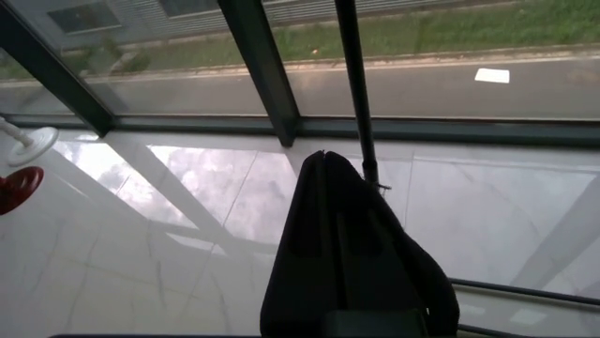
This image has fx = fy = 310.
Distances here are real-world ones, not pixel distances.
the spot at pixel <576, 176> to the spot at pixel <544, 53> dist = 468 millimeters
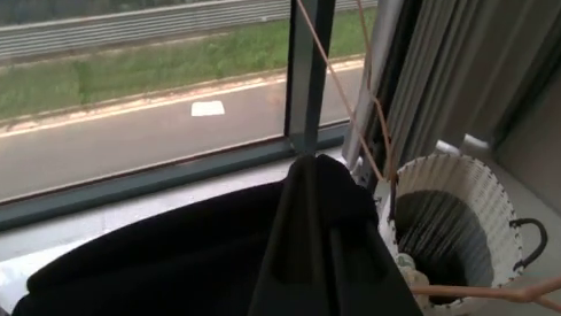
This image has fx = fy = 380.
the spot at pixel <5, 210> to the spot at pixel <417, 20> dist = 1519 millimeters
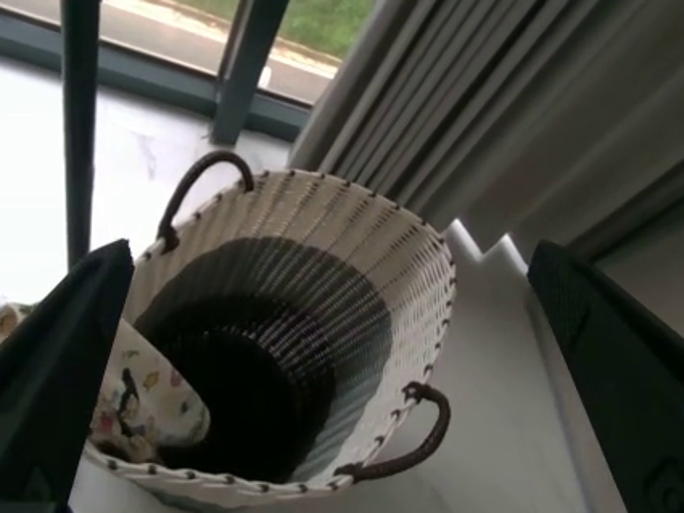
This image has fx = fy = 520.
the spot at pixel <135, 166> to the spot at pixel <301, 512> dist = 758 millimeters
